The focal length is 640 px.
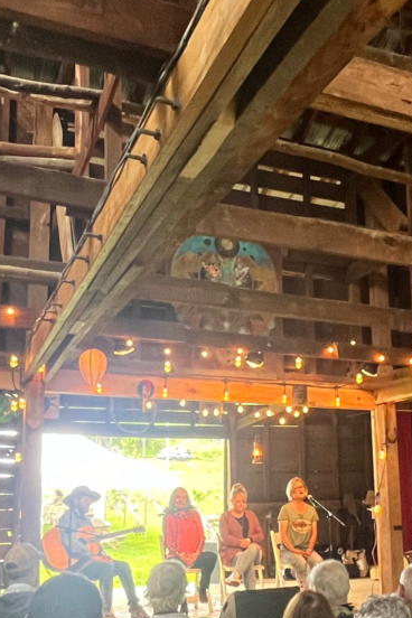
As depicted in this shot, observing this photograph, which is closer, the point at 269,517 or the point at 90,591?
the point at 90,591

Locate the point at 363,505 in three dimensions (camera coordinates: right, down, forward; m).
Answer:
(3.03, 3.80, 11.82)

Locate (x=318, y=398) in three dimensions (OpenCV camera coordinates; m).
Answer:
(1.67, 1.35, 9.32)

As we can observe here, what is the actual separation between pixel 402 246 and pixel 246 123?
310 centimetres

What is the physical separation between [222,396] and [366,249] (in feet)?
15.5

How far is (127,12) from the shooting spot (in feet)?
7.86

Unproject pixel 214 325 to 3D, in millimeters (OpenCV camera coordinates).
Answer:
(122, 251, 8402)

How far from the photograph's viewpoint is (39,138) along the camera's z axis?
7181mm

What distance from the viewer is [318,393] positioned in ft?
30.5

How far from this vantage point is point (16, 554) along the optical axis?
5.13 m

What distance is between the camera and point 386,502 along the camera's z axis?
28.8 ft

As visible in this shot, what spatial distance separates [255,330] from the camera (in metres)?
7.96

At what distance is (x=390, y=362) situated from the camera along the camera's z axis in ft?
26.3

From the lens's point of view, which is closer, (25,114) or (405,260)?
(405,260)

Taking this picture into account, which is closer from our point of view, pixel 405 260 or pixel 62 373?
pixel 405 260

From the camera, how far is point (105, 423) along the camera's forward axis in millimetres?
9910

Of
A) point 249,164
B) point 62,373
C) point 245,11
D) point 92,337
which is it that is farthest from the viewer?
point 62,373

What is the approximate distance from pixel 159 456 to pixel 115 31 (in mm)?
8658

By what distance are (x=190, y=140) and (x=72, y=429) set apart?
8077mm

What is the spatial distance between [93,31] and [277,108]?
74cm

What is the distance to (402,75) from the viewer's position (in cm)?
258

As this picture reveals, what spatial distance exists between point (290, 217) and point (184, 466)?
704 centimetres

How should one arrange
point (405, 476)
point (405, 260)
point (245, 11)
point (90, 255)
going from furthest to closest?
1. point (405, 476)
2. point (405, 260)
3. point (90, 255)
4. point (245, 11)
